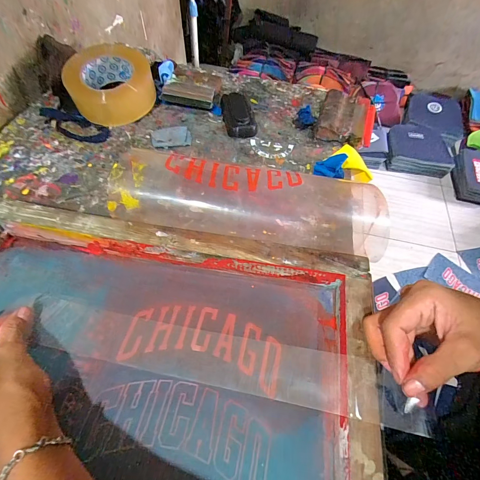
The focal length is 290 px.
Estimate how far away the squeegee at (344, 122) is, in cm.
53.1
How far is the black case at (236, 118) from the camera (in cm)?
51.1
